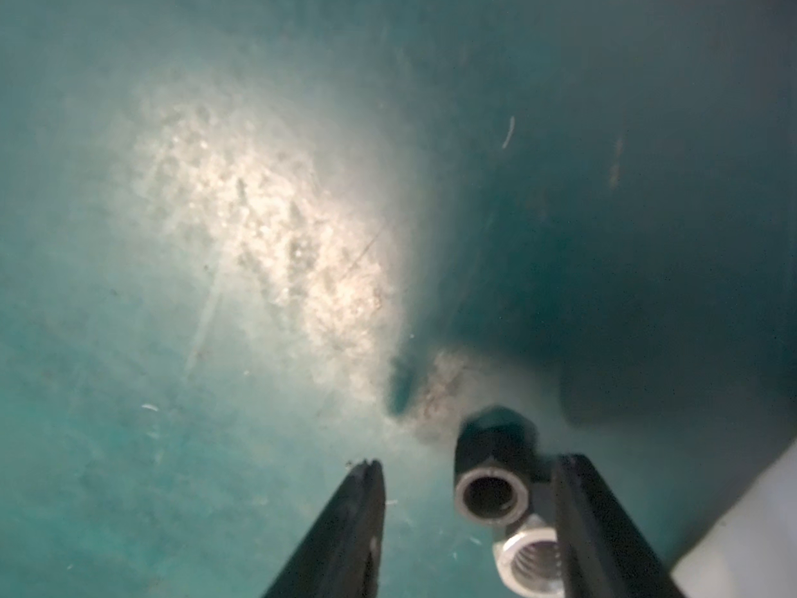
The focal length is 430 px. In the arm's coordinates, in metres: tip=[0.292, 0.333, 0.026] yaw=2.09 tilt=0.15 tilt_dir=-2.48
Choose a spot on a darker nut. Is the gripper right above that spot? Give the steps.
Darker nut: pixel (492, 490)
Where the gripper would land: (458, 489)
Error right in the picture ≈ 0.008 m
Error up in the picture ≈ -0.004 m
Picture right, in the arm's axes = (cos(yaw), sin(yaw)) = (cos(2.09), sin(2.09)) = (-0.496, 0.868)
Picture up, in the arm's axes = (-sin(yaw), cos(yaw)) = (-0.868, -0.496)
Move = error right × picture right + error up × picture up = 0.008 × (-0.496, 0.868) + (-0.004) × (-0.868, -0.496) = (0.000, 0.009) m
Goal = tip + move = (0.292, 0.333) + (0.000, 0.009) = (0.292, 0.342) m
Distance to move = √(0.000² + 0.009²) = 0.009 m
Lined up (within 0.02 m)? 0.009 < 0.02, so yes
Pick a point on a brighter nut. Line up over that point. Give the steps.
Brighter nut: pixel (532, 556)
Where the gripper would land: (458, 489)
Error right in the picture ≈ 0.019 m
Error up in the picture ≈ -0.020 m
Picture right, in the arm's axes = (cos(yaw), sin(yaw)) = (cos(2.09), sin(2.09)) = (-0.496, 0.868)
Picture up, in the arm's axes = (-sin(yaw), cos(yaw)) = (-0.868, -0.496)
Move = error right × picture right + error up × picture up = 0.019 × (-0.496, 0.868) + (-0.020) × (-0.868, -0.496) = (0.008, 0.026) m
Goal = tip + move = (0.292, 0.333) + (0.008, 0.026) = (0.300, 0.359) m
Distance to move = √(0.008² + 0.026²) = 0.027 m
Lined up to begin with (within 0.02 m)? 0.027 ≥ 0.02, so no
